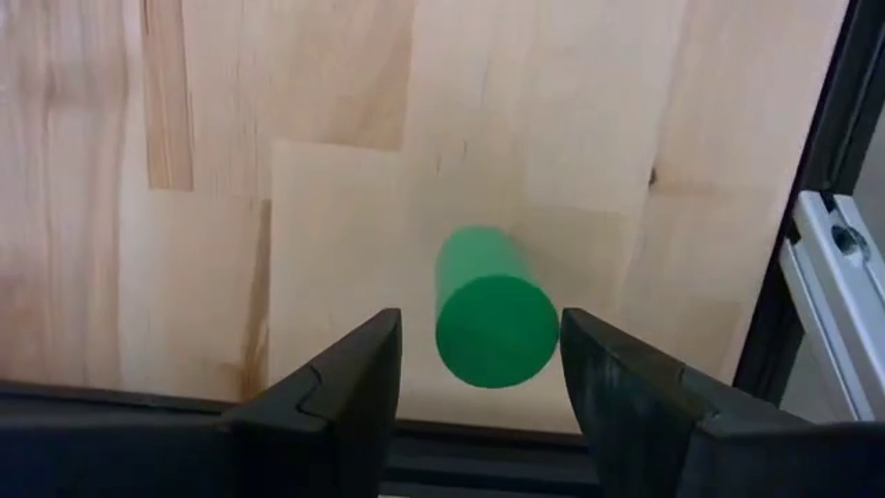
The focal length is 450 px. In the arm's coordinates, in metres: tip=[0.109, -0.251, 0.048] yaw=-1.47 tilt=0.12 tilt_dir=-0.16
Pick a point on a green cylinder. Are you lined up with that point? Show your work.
Green cylinder: at (495, 311)
Spot straight below the gripper: (487, 330)
Error right in the image ≈ 0.001 m
Error up in the image ≈ 0.007 m
Image right, in the arm's axes = (cos(yaw), sin(yaw)) = (cos(-1.47), sin(-1.47)) = (0.101, -0.995)
Image up, in the arm's axes = (-sin(yaw), cos(yaw)) = (0.995, 0.101)
Move = error right × image right + error up × image up = 0.001 × (0.101, -0.995) + 0.007 × (0.995, 0.101) = (0.007, 0.000) m
New position = tip + move = (0.109, -0.251) + (0.007, 0.000) = (0.116, -0.251) m
Length of the move = √(0.007² + 0.000²) = 0.007 m
Lined up (within 0.02 m)? 0.007 < 0.02, so yes
